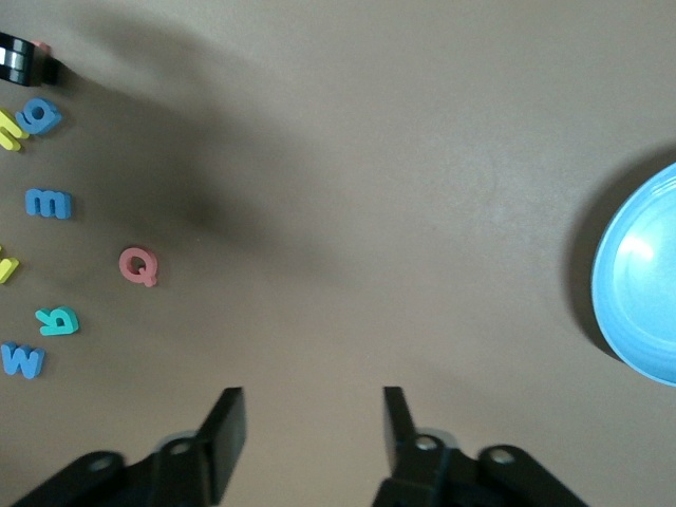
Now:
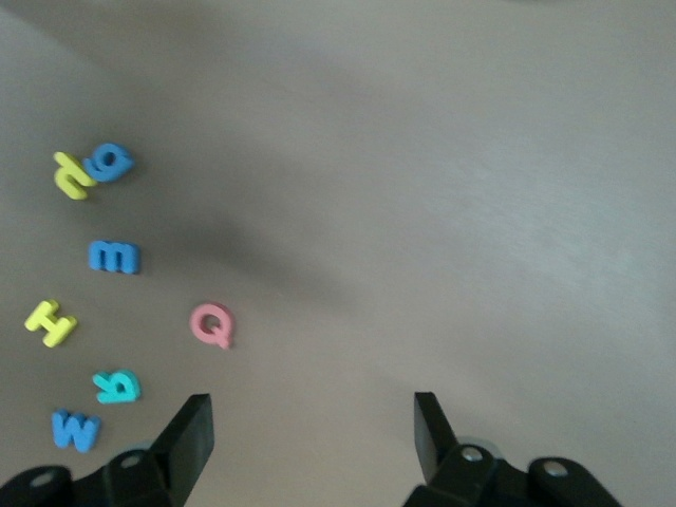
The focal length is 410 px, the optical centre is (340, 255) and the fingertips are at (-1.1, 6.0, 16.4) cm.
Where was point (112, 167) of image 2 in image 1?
[42, 121]
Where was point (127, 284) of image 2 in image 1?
[61, 228]
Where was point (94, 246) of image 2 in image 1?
[29, 194]
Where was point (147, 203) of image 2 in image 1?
[76, 154]
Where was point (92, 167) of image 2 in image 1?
[23, 120]
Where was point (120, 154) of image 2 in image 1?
[49, 109]
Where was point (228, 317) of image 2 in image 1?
[152, 259]
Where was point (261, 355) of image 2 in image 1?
[183, 294]
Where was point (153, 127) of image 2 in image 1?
[78, 84]
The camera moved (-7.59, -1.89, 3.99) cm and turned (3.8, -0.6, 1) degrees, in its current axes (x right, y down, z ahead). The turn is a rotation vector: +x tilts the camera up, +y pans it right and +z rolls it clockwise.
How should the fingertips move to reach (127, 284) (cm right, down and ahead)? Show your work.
In image 1: (61, 228)
Lens distortion: small
Corrected for the turn = (61, 228) rotated by (-3.8, 0.6, -1) degrees = (68, 260)
Disparity in x = 68 - 127 = -59 px
Pixels from centre = 68 - 340 = -272 px
Depth = (focal length × move right - pixels from centre × move ahead) / disparity = (410 × (-7.59) - (-272) × 3.99) / (-59) = (-3111.9 - (-1085.28)) / (-59) = -2026.62 / (-59) = 34.3 cm
Right of the camera ≈ -18.0 cm
Down from the camera ≈ 2.5 cm
From the fingertips = (right, down, depth) - fingertips = (-18.0, 2.5, 34.3) - (-1.1, 6.0, 16.4) = (-16.9, -3.5, 17.9) cm
Between the fingers? no
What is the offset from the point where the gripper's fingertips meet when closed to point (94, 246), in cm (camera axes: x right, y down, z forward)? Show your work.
In image 1: (29, 194)
Lens distortion: small
Corrected for the turn = (29, 194) rotated by (-3.8, 0.6, -1) degrees = (37, 227)
Disparity in x = 37 - 94 = -57 px
Pixels from centre = 37 - 340 = -303 px
Depth = (focal length × move right - pixels from centre × move ahead) / disparity = (410 × (-7.59) - (-303) × 3.99) / (-57) = (-3111.9 - (-1208.97)) / (-57) = -1902.93 / (-57) = 33.4 cm
Right of the camera ≈ -20.3 cm
Down from the camera ≈ -0.7 cm
From the fingertips = (right, down, depth) - fingertips = (-20.3, -0.7, 33.4) - (-1.1, 6.0, 16.4) = (-19.2, -6.7, 17.0) cm
Between the fingers? no
